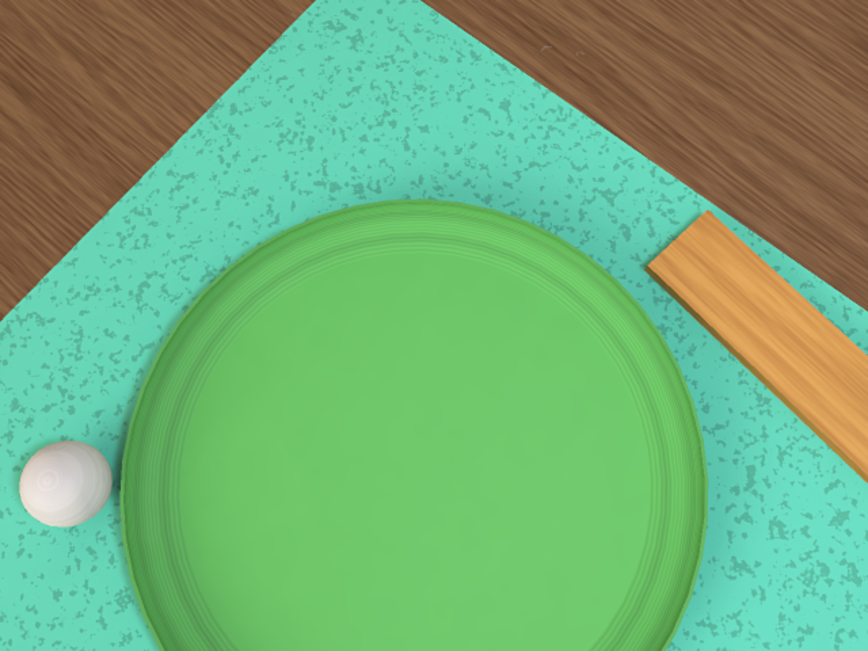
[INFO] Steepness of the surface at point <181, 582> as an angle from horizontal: 23°
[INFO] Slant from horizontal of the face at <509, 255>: 23°
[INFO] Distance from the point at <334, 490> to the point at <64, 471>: 8.9 centimeters
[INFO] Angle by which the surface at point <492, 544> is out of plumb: 90°
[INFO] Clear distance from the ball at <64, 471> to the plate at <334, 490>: 0.4 centimeters
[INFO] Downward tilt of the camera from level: 75°
